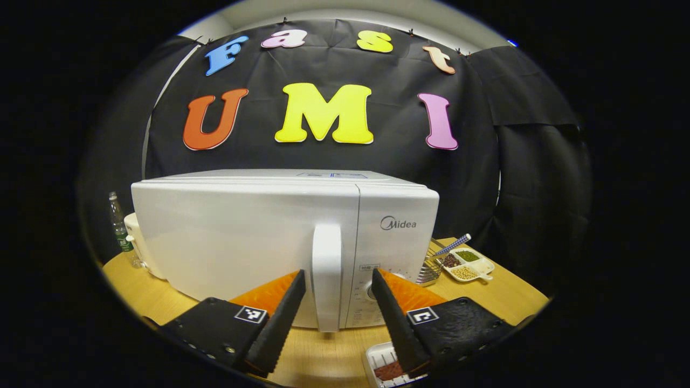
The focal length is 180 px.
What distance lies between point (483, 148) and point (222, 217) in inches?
37.68

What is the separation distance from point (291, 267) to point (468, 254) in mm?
492

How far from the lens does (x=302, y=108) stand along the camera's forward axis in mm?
540

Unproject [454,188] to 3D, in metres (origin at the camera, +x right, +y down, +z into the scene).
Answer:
(0.463, -0.032, 0.608)

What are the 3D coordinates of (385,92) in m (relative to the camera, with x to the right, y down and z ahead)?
(0.171, -0.466, 0.564)

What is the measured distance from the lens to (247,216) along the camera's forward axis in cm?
11.6

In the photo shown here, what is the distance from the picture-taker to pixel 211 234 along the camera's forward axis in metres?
0.12

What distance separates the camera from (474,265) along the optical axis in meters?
0.31

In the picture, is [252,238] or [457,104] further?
[457,104]

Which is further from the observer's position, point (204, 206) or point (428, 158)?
point (428, 158)

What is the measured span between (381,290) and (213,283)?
172 millimetres

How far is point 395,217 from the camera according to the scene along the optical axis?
4.87 inches

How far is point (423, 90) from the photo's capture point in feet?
1.85

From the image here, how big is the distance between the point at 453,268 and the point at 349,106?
671 millimetres

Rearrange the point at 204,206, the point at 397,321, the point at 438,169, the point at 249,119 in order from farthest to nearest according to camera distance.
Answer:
the point at 438,169, the point at 249,119, the point at 204,206, the point at 397,321

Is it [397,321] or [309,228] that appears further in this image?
[309,228]

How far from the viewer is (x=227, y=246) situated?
0.12 meters

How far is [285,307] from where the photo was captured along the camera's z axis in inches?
3.07

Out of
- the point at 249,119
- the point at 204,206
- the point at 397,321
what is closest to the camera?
the point at 397,321

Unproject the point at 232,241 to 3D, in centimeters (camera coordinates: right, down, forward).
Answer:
(-9.2, 4.4, 11.8)

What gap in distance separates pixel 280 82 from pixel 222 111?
0.870ft

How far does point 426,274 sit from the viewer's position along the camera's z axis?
293mm

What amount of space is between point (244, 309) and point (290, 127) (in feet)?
1.99
